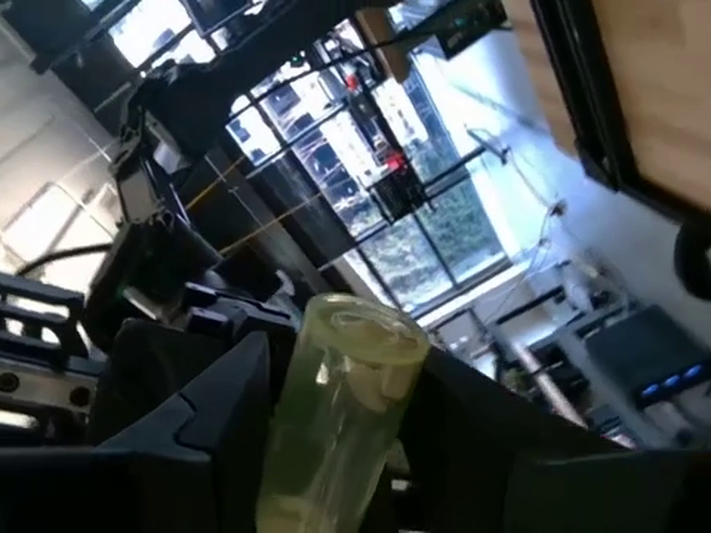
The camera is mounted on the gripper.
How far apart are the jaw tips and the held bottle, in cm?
About 2.7 cm.
